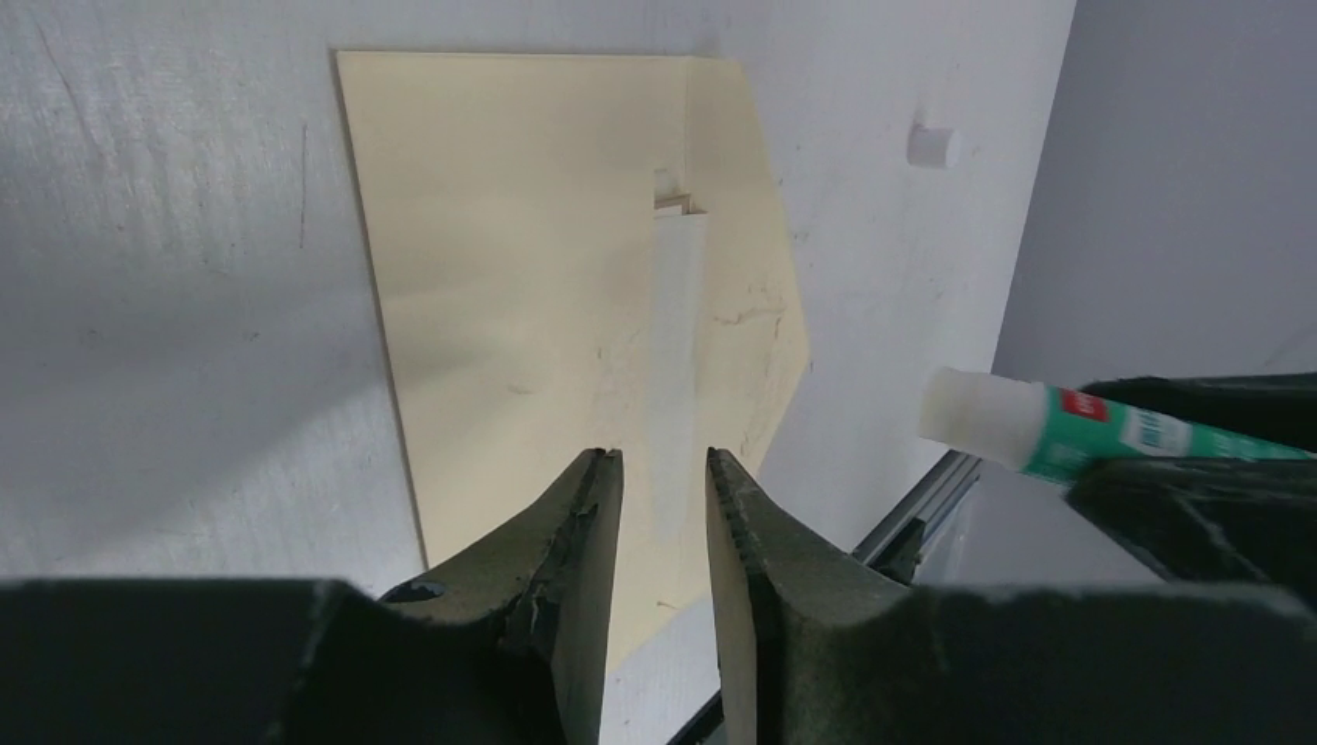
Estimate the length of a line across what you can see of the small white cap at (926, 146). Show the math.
Real span ≈ 2.9 cm
Endpoints: (907, 145), (959, 150)
Apparent span = √((959 - 907)² + (150 - 145)²) = 52 px
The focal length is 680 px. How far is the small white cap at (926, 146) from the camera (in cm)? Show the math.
Depth = focal length × real span / apparent span = 680 × 2.9 / 52 = 37.9 cm
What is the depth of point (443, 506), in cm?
18.1
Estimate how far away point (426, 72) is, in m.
0.145
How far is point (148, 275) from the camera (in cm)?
11.7
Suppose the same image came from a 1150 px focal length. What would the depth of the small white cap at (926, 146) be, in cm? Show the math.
Depth = focal length × real span / apparent span = 1150 × 2.9 / 52 = 64.1 cm
